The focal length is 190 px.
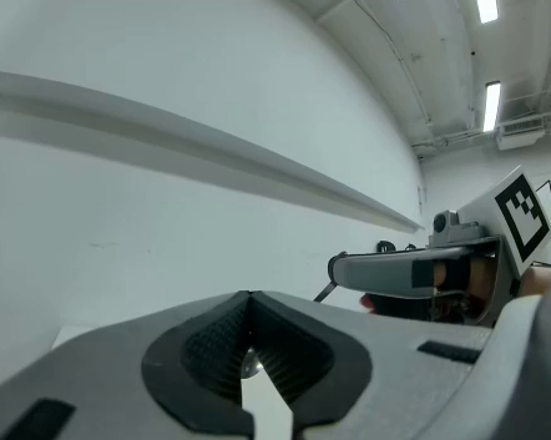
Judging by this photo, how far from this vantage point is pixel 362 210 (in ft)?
5.338

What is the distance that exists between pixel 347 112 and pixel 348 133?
8.11 inches

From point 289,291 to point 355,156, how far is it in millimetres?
1017

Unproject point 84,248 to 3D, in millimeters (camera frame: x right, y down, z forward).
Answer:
(-584, 108, 409)

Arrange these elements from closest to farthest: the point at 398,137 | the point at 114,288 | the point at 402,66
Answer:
the point at 114,288 → the point at 402,66 → the point at 398,137

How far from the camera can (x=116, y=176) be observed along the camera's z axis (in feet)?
1.563

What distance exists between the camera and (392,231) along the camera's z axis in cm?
224.3

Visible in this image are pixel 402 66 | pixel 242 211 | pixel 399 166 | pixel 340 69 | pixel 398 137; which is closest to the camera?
pixel 242 211

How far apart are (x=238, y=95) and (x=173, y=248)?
64.2 centimetres

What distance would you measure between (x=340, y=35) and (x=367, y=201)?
5.462 feet

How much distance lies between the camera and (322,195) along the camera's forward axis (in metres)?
1.217

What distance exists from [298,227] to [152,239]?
0.731m

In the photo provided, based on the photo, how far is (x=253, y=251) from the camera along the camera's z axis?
0.843 meters

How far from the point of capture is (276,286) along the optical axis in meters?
0.930

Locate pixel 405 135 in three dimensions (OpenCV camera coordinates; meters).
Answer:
(2.434, -1.473, 2.964)

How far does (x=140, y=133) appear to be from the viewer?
0.521 m

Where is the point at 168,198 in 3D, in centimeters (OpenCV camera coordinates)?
(-37.8, -7.1, 60.0)

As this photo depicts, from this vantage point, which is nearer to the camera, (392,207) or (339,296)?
(339,296)

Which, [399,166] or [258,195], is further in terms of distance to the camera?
[399,166]

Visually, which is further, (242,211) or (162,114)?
(242,211)

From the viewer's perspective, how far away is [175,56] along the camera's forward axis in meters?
0.455

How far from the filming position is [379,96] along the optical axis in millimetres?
2095

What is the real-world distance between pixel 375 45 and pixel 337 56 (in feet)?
1.919
